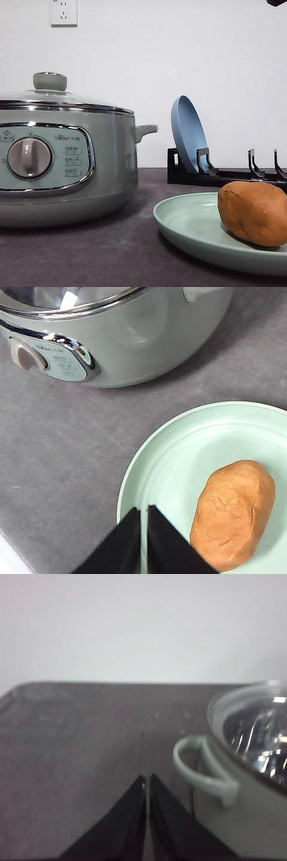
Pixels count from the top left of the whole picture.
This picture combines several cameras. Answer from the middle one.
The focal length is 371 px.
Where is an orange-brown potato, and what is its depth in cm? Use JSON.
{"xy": [232, 512], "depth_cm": 27.6}
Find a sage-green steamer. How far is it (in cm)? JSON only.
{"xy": [119, 323], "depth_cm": 28.8}
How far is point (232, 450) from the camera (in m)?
0.344
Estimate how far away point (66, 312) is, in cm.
28.0
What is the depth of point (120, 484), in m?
0.366
